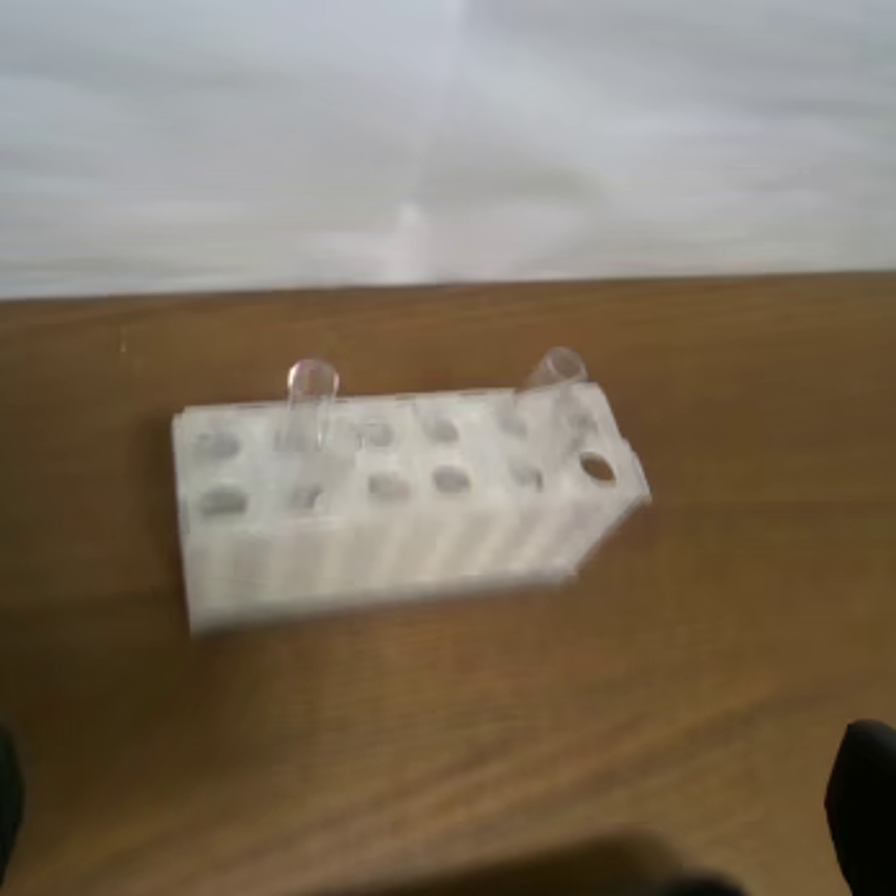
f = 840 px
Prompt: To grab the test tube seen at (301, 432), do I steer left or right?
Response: left

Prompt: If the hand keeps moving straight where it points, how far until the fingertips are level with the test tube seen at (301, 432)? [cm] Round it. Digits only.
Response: 22

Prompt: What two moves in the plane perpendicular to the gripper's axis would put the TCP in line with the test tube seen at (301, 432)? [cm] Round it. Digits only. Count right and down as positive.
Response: [-6, 6]

